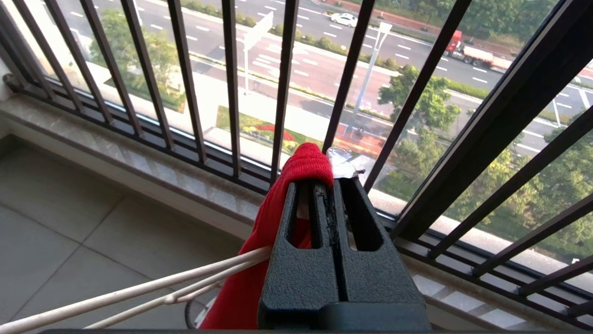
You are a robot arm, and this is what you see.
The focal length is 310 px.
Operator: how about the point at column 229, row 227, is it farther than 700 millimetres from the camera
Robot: yes
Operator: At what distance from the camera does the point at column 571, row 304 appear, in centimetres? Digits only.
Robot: 70.4
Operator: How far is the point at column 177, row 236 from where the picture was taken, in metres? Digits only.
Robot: 0.934
